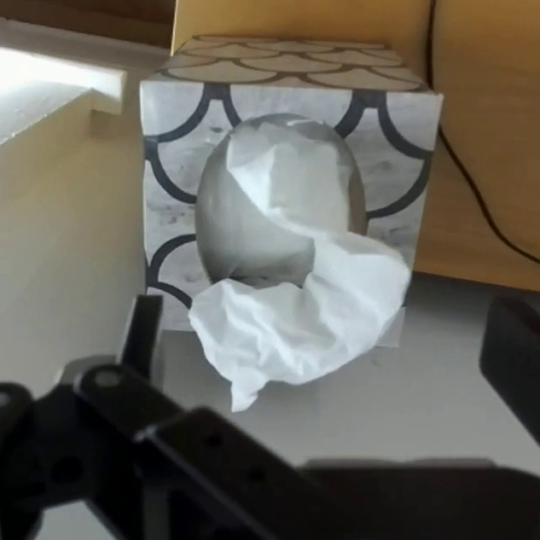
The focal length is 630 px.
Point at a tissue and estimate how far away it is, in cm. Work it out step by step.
Pixel: (292, 318)
Endpoints: (226, 152), (336, 369)
Apparent size = √((336 - 226)² + (369 - 152)²) = 243 px
Actual size ≈ 9.0 cm
Depth = focal length × actual size / apparent size = 630 × 9.0 / 243 = 23.3 cm
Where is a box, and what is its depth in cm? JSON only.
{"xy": [231, 79], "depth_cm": 24.1}
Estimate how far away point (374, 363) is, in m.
0.355
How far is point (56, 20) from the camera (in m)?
1.116
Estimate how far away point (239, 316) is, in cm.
22.9
